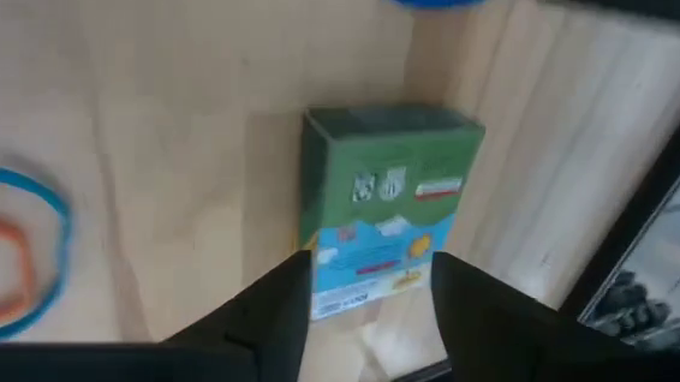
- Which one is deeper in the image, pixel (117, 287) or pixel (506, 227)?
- Out of pixel (506, 227) and pixel (117, 287), the one further from the camera is pixel (506, 227).
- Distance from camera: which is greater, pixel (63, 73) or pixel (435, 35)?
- Ranking pixel (63, 73) and pixel (435, 35) by depth, the farther comes out as pixel (435, 35).
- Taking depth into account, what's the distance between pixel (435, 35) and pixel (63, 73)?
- Pixel (435, 35) and pixel (63, 73) are 0.134 m apart.
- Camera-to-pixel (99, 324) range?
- Pixel (99, 324) has a depth from the camera of 0.168 m.
